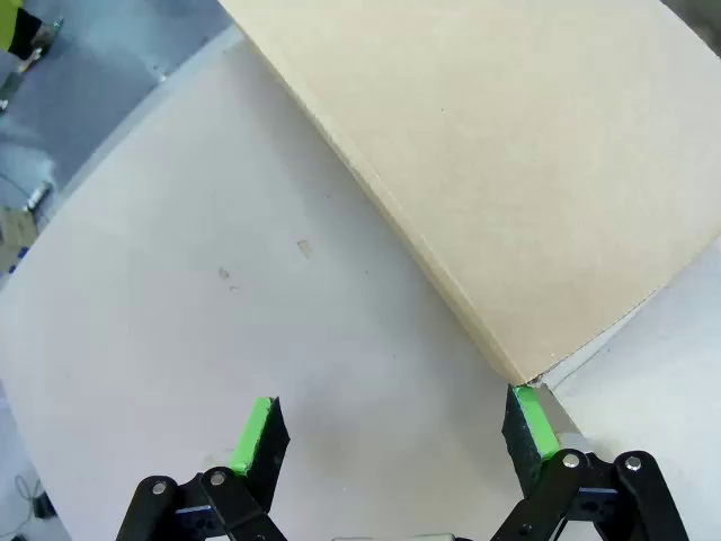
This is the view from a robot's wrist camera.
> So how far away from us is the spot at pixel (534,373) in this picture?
12.3 cm
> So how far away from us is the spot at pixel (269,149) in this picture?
27.5 cm
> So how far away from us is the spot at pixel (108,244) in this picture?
29.6 cm
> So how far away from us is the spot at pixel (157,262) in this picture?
28.2 cm
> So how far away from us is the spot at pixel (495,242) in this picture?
12.8 cm
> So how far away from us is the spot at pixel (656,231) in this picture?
10.0 cm
